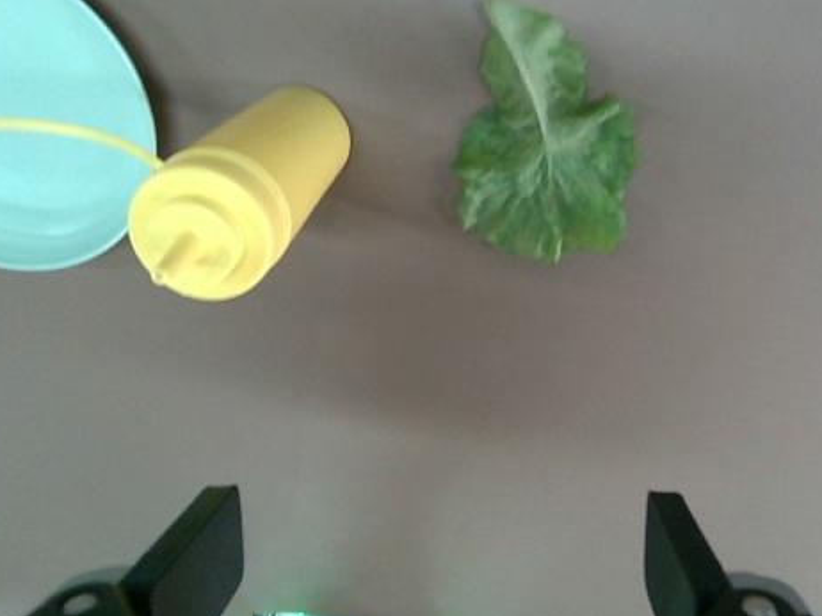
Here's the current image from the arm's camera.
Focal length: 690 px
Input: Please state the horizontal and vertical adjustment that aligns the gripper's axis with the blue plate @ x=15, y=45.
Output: 0.273 m left, then 0.157 m up
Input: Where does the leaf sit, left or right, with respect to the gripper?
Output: Right
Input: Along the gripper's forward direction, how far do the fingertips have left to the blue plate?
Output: Around 0.265 m
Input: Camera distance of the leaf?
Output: Around 0.425 m
